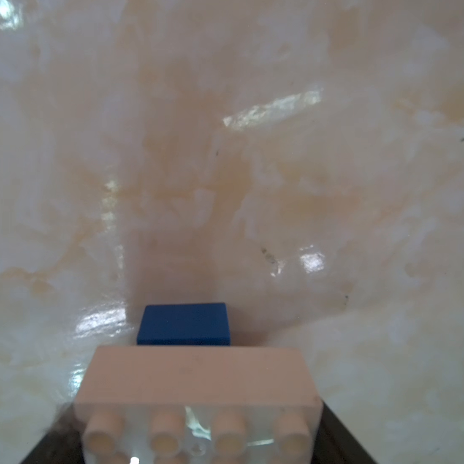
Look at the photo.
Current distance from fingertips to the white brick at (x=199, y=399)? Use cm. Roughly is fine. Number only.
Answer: 3
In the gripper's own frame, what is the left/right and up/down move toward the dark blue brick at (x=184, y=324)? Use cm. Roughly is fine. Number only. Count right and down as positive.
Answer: 0, -2
